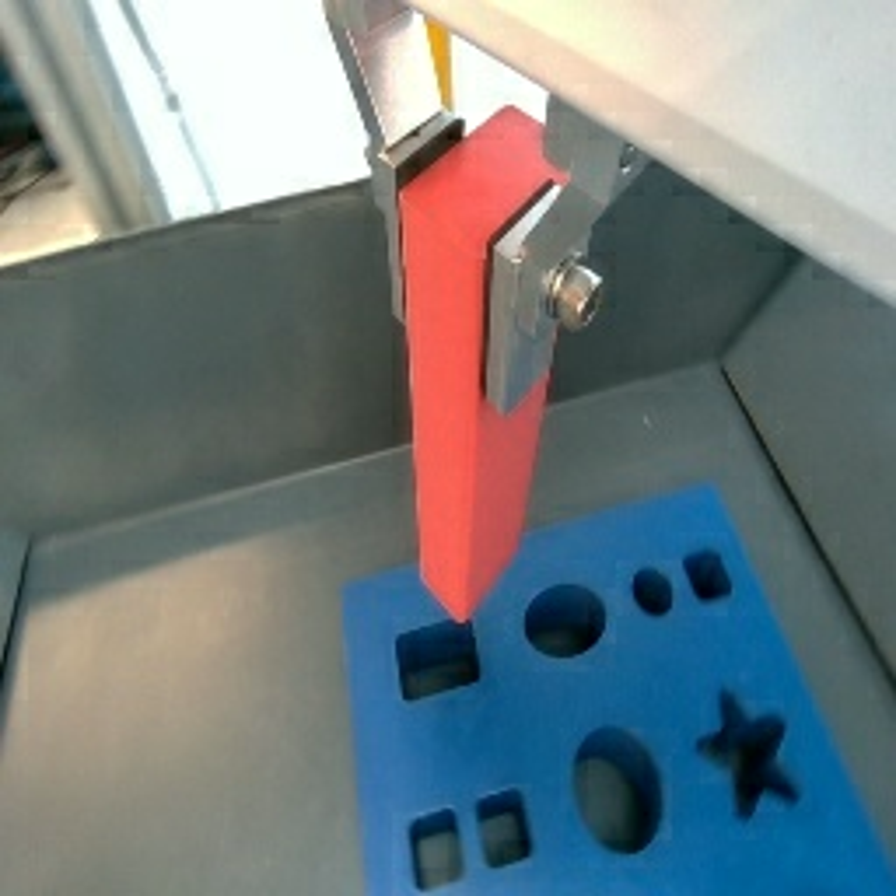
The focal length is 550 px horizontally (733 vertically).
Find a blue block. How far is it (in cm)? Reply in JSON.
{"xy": [638, 642], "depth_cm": 28.6}
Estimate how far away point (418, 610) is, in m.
0.301
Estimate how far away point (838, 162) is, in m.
0.062
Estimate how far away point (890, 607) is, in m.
0.321
